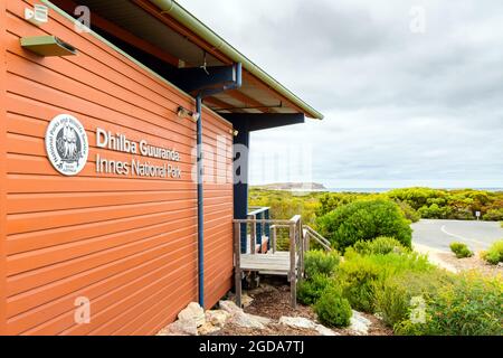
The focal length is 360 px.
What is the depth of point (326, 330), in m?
5.09
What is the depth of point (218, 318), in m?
5.14
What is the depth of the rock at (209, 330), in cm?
474.2
